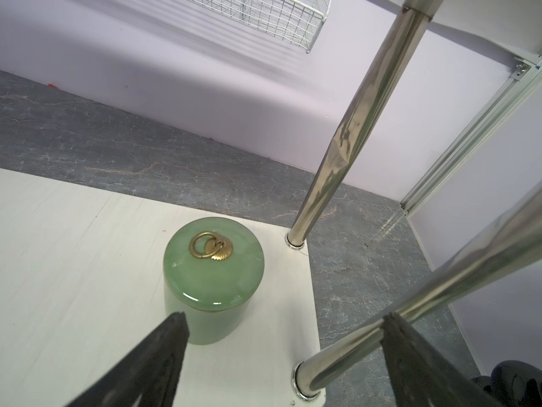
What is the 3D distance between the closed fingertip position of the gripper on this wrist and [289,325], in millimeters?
182

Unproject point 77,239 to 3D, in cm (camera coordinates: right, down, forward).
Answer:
(-20.7, 3.5, 25.5)

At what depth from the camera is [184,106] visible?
1.736ft

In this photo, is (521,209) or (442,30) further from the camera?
(442,30)

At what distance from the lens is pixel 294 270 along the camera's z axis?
0.309 m

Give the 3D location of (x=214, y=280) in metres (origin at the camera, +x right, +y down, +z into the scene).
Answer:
(-0.041, 0.054, 0.174)

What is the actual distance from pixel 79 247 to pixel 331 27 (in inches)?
20.07

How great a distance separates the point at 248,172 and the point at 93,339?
0.381m

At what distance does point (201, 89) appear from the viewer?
0.505m

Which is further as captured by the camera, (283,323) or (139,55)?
(139,55)

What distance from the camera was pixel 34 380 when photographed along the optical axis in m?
0.181

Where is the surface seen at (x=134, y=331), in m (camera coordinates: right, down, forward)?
(-0.123, 0.108, 0.216)

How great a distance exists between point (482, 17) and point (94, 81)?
2.504ft

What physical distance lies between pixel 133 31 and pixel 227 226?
0.466 metres

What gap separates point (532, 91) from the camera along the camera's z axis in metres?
0.434

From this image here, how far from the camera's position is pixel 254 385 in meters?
0.215

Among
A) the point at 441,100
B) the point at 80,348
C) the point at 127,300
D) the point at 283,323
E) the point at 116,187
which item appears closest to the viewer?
the point at 80,348

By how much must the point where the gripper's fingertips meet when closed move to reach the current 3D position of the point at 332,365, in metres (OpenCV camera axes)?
(0.042, 0.067, 0.079)

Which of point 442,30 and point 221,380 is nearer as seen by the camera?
point 221,380

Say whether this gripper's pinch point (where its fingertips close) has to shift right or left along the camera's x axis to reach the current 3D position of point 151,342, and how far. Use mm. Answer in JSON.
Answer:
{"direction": "left", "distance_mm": 45}

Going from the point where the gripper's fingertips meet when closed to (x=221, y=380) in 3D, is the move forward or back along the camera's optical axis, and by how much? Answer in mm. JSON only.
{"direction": "forward", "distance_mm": 115}

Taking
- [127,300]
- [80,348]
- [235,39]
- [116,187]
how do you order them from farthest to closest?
[235,39] → [116,187] → [127,300] → [80,348]

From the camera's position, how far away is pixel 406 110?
0.508m

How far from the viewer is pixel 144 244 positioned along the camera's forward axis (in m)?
0.273

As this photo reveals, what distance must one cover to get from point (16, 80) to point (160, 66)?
0.986ft

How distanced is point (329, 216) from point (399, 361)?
0.444m

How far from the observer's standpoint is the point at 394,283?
1.437 ft
